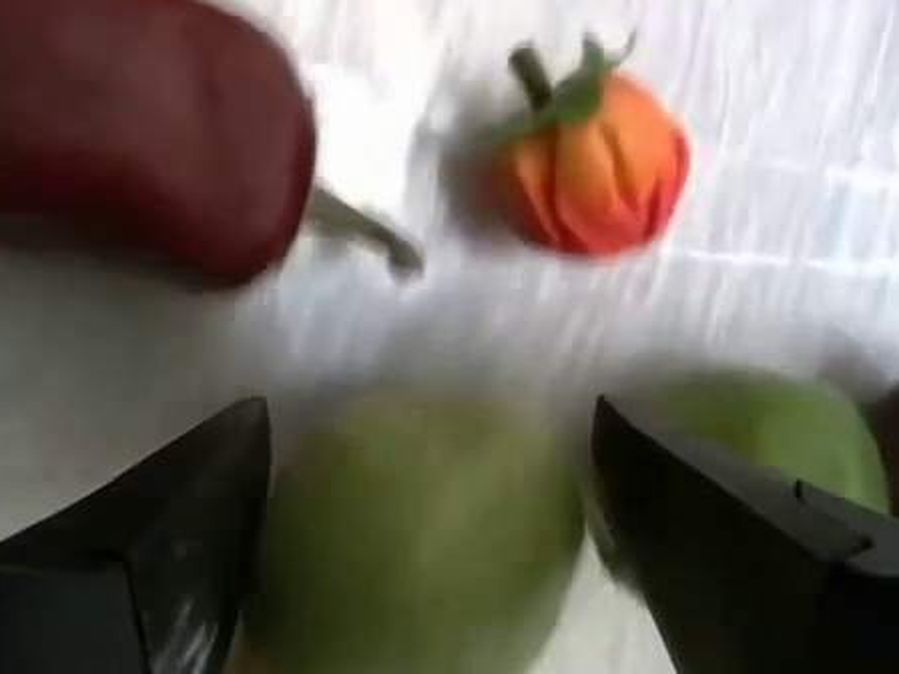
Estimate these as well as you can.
Query: Would a line sliding down from the top of the photo reach the pale green fruit near (414, 524) before the small orange fruit near (598, 159)?
Result: No.
Query: A tray lid slides in from the camera's right side. Which is hidden first: the pale green fruit near (414, 524) or the small orange fruit near (598, 159)?
Result: The small orange fruit.
Query: If this photo were rotated 180 degrees, which would then sit nearer the top edge, the small orange fruit near (598, 159) or the pale green fruit near (414, 524)?
Result: The pale green fruit.
